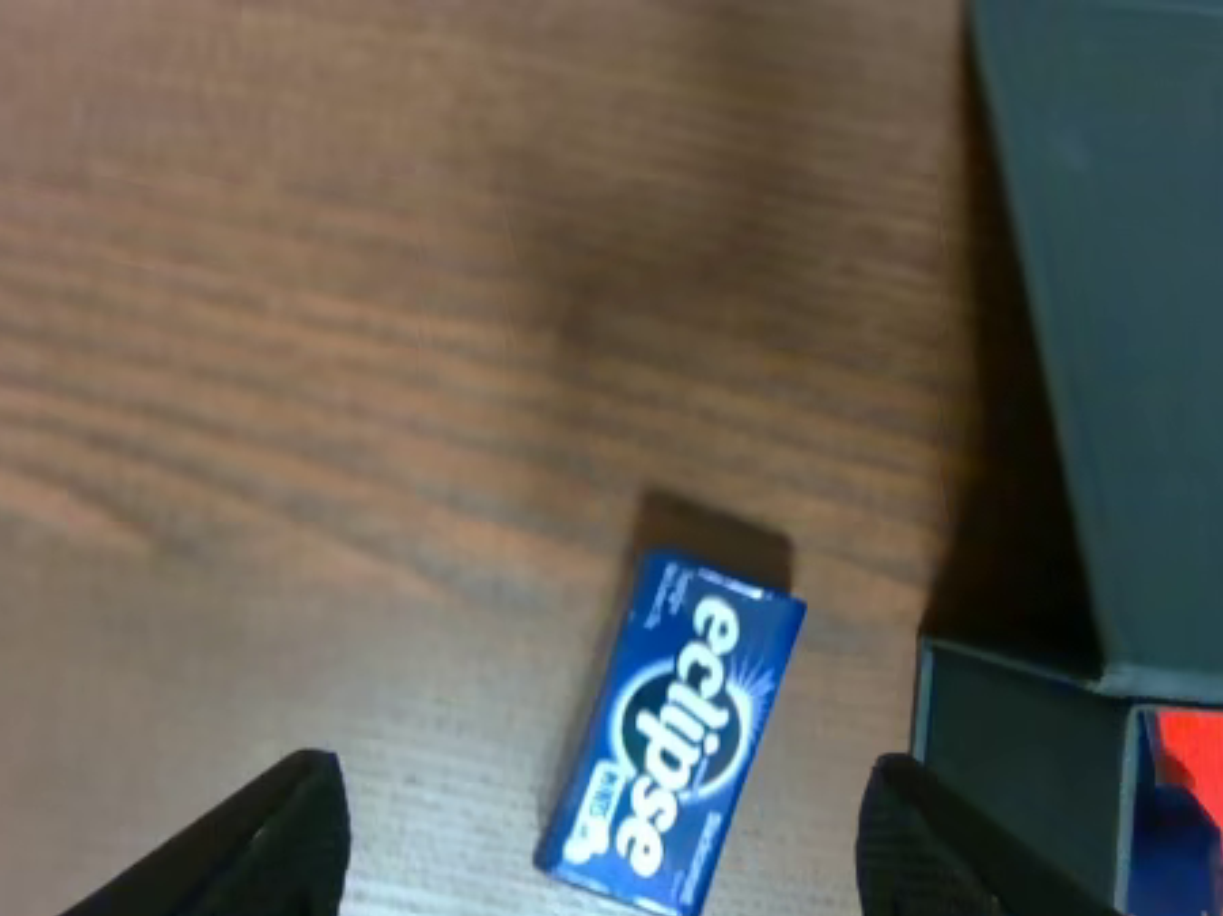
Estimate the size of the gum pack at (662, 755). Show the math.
Actual size ≈ 7.5 cm
Edges: (613, 898), (726, 575)
Size in pixels = √((726 - 613)² + (898 - 575)²) = 342 px
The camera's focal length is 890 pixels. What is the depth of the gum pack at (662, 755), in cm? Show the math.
Distance = focal length × actual size / size in pixels = 890 × 7.5 / 342 = 19.5 cm
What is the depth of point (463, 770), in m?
0.22
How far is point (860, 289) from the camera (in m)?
0.22
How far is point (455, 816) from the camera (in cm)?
21.6
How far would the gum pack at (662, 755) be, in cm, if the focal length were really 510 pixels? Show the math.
Distance = focal length × actual size / size in pixels = 510 × 7.5 / 342 = 11.2 cm
